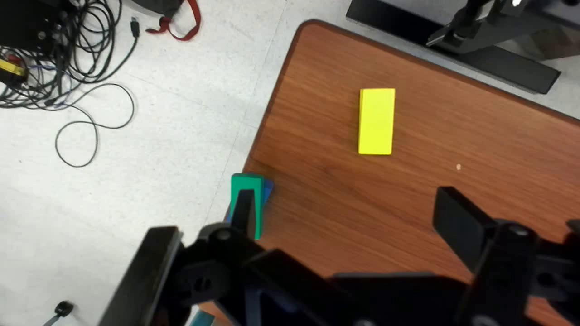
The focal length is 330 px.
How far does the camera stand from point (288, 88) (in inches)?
12.85

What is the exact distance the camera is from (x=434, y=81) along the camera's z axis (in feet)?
1.00

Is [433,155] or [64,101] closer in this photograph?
[433,155]

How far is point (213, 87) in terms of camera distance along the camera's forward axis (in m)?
1.10

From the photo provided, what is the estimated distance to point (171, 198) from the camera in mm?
1216

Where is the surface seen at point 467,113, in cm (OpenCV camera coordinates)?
(16.4, -4.6, 30.8)

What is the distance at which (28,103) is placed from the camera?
3.900 ft

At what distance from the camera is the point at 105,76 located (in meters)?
1.14

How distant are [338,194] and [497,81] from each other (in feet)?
2.88

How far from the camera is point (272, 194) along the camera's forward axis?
351 millimetres

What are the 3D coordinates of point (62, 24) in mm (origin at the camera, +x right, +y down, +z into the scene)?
(-736, -447, 1076)

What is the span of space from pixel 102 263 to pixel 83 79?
70.9 centimetres

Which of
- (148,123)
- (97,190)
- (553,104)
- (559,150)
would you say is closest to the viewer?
(559,150)

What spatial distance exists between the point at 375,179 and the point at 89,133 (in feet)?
3.91

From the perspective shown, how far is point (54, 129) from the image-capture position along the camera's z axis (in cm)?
121.6

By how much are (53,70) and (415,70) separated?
4.153 ft

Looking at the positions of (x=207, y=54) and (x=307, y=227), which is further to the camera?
(x=207, y=54)

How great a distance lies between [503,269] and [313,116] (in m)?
0.25

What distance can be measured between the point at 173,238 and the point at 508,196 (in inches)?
12.73

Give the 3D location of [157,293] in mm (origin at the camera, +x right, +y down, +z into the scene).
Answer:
(-34, 34, 86)

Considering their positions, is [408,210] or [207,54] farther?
[207,54]

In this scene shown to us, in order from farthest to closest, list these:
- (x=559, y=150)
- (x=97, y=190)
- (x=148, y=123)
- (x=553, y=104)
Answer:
(x=97, y=190), (x=148, y=123), (x=553, y=104), (x=559, y=150)

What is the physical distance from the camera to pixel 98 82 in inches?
45.38
